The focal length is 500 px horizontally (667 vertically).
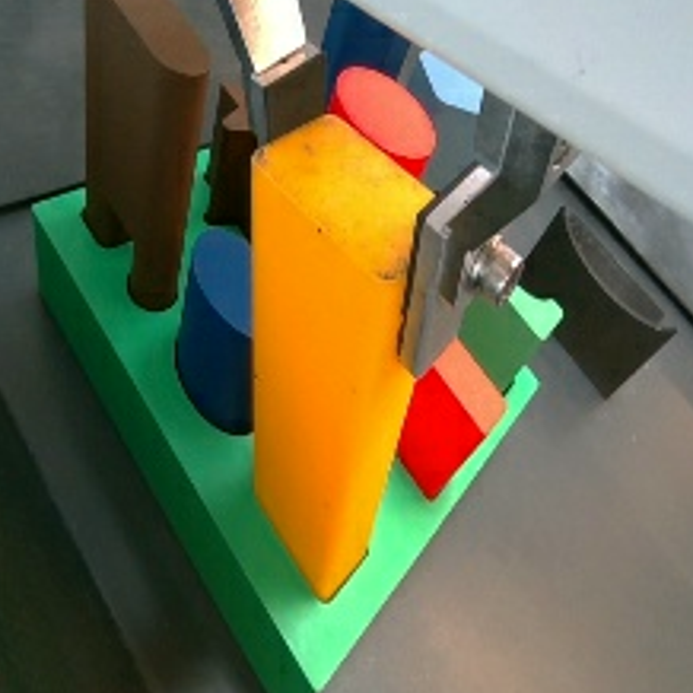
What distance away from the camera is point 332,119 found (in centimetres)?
15.1

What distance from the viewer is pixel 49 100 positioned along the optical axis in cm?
31.4

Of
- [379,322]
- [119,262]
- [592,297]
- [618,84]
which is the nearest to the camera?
[618,84]

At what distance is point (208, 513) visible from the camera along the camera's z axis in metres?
0.220

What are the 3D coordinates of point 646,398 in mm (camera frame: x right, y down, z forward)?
(292, 39, 494)

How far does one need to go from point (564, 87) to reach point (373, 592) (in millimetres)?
204

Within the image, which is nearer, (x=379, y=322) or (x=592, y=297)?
(x=379, y=322)

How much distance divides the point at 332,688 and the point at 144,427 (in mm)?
137

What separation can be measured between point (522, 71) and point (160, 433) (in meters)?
0.203

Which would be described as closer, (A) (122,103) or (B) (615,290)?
(A) (122,103)

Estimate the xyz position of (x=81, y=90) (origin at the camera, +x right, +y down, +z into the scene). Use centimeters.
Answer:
(-17.8, -12.9, 32.8)

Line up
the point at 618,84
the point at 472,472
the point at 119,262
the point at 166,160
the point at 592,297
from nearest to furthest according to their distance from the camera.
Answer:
the point at 618,84
the point at 166,160
the point at 119,262
the point at 472,472
the point at 592,297

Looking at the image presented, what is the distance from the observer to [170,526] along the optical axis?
0.255m

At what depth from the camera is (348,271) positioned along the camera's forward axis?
0.121 meters

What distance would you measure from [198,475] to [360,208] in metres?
0.139

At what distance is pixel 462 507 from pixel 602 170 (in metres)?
0.459

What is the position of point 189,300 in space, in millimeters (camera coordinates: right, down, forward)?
(-72, -16, 224)

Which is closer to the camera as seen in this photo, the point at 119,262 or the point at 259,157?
the point at 259,157

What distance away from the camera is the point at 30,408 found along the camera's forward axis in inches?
10.00

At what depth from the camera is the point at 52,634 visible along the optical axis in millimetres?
211

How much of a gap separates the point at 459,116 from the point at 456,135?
0.010 metres

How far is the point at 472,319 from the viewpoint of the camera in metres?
0.334

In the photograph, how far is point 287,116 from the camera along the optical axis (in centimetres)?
14.3
